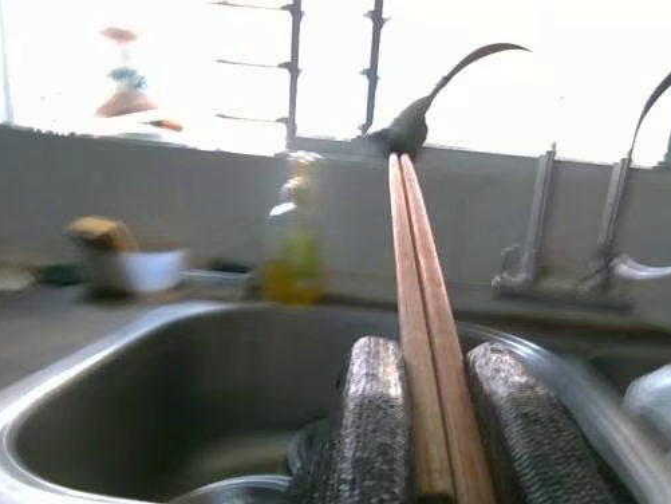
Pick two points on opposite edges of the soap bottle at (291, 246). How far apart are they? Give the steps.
Physical size: about 20.8 cm
Endpoints: (291, 153), (291, 303)
Size in the image = 303 - 153 = 150 px
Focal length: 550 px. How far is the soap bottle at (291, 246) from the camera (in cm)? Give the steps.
Distance from the camera = focal length * physical size / size in the image = 550 * 20.8 / 150 = 76.3 cm
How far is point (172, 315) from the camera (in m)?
0.62
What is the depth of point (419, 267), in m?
0.13
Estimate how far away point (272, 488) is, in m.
0.58
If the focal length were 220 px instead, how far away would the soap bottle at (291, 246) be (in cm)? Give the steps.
Distance from the camera = focal length * physical size / size in the image = 220 * 20.8 / 150 = 30.5 cm
